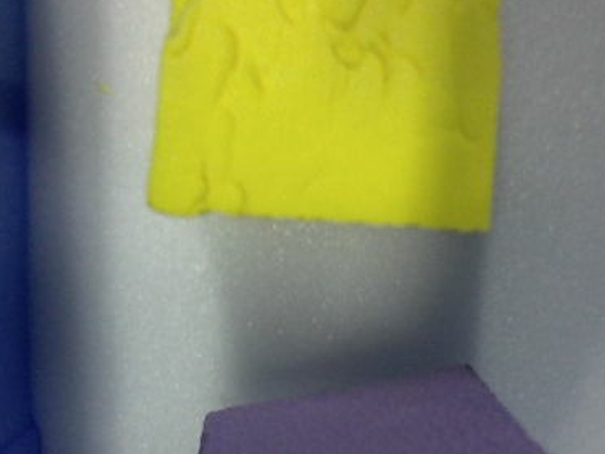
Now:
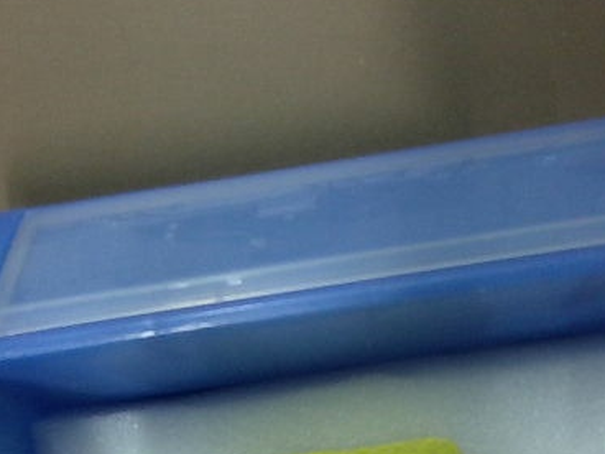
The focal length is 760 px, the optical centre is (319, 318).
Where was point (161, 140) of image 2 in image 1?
out of view
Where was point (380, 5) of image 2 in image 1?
out of view
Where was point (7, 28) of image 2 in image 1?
out of view
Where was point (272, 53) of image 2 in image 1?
out of view
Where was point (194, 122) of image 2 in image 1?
out of view
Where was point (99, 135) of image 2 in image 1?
out of view
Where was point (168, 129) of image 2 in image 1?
out of view
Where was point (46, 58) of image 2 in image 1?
out of view
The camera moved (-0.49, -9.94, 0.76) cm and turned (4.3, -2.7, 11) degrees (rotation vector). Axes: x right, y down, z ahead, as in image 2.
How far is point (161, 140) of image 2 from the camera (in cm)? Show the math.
Same point in image 1: out of view, so can't triangulate
Depth ≈ 21.9 cm
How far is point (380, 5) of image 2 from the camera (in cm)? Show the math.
Same point in image 1: out of view, so can't triangulate
Depth ≈ 21.3 cm
